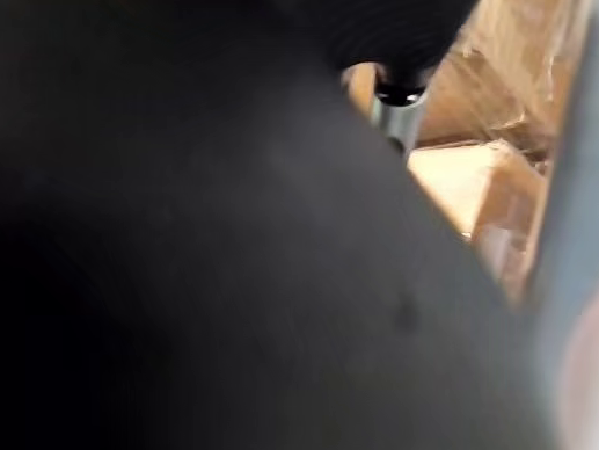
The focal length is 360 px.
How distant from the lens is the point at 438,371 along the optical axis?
0.062m

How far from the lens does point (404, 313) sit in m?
0.064

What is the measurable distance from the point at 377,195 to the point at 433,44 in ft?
0.103

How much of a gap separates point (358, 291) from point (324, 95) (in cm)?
3.7

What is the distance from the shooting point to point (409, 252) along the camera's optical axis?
2.77 inches

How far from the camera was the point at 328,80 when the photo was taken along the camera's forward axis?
7.1 centimetres

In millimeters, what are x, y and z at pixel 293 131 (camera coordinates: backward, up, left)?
(-64, 16, 1)

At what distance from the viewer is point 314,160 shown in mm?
65

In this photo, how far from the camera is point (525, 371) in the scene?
0.085m

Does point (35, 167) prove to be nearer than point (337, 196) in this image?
Yes

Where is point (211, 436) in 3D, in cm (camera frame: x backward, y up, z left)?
(-4.1, -2.4, 1.0)

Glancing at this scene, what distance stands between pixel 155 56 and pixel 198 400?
0.046m

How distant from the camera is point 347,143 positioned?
0.070 m

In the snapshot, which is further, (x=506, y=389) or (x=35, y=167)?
(x=506, y=389)

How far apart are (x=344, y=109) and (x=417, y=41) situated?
1.8 centimetres

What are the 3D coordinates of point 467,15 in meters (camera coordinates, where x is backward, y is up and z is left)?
(-0.068, 0.038, -0.031)

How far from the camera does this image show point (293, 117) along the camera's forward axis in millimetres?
65

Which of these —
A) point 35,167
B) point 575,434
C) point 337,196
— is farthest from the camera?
point 575,434

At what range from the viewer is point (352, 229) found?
6.5 centimetres

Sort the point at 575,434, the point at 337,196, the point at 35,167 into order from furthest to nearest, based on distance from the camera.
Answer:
the point at 575,434 > the point at 337,196 > the point at 35,167

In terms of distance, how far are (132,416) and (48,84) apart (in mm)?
41

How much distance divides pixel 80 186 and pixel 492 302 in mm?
83

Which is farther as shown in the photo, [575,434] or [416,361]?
[575,434]
